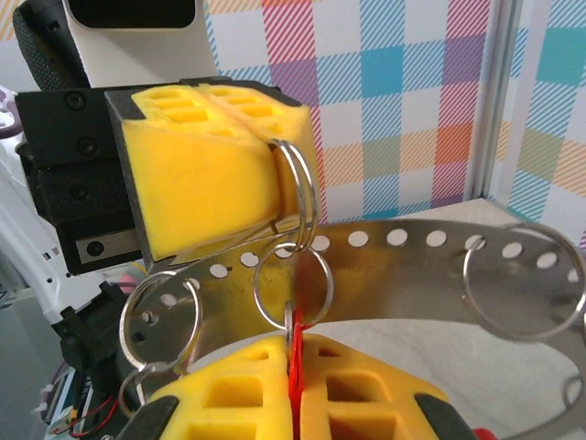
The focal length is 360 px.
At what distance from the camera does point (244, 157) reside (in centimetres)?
7.2

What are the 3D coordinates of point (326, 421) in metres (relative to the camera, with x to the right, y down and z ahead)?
(0.006, 0.031, 0.056)

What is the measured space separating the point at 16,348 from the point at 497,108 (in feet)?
3.267

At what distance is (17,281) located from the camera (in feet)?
2.304

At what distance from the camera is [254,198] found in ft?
0.244

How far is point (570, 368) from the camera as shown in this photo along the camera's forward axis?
434 mm

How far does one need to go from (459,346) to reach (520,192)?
1.462ft

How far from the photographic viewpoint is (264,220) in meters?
0.076

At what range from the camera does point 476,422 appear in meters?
0.391

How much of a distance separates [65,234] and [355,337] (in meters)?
0.452

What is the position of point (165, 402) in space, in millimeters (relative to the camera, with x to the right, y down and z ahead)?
(-21, 31, 62)

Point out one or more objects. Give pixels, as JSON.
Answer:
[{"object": "keyring", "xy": [309, 188]}]

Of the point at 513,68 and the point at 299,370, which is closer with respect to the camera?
the point at 299,370

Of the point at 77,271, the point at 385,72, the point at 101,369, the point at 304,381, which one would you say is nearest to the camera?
the point at 304,381

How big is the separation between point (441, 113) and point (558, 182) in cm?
25.8

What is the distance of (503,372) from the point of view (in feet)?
1.439

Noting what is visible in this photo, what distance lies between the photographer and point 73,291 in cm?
40.0

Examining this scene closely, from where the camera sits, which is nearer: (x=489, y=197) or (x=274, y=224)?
(x=274, y=224)
